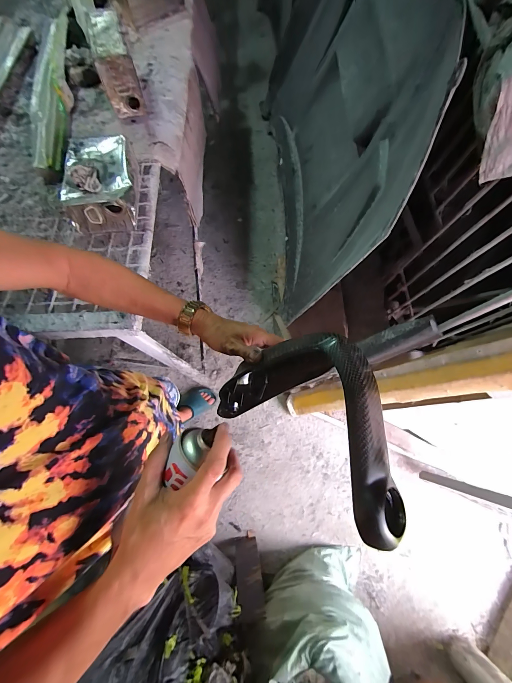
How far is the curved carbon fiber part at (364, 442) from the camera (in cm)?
33.6
